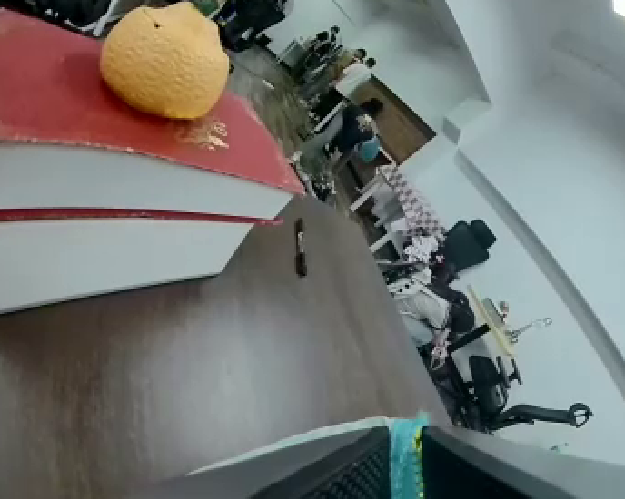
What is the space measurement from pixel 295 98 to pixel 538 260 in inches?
183.31

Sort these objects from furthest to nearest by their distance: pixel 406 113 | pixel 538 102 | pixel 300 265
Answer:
pixel 406 113 > pixel 538 102 > pixel 300 265

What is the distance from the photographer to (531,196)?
2.091 metres

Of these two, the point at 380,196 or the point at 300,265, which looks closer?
the point at 300,265

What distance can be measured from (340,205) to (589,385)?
3095 millimetres

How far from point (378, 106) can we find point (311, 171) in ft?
6.926

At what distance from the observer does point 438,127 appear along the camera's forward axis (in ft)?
10.565

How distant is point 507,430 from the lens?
1.593 meters

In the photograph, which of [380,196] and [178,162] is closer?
[178,162]

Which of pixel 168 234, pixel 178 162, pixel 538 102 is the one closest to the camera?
pixel 178 162

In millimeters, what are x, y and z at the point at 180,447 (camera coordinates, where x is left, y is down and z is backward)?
(113, 143, -182)

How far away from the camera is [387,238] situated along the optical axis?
8.920ft

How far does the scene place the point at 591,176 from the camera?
1.676m

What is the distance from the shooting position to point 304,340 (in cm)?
34.9

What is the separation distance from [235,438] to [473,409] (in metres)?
2.122

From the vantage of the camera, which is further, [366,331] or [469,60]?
[469,60]

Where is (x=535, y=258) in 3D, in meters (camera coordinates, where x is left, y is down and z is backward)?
(-2.020, 0.012, -1.971)

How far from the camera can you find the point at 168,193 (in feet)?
0.662

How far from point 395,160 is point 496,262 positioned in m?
2.091

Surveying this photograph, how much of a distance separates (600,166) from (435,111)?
7.364 ft

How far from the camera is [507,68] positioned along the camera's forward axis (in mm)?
2266

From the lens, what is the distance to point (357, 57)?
4463mm

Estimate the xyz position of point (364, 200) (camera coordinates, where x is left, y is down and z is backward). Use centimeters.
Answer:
(-59.3, -59.4, -325.4)
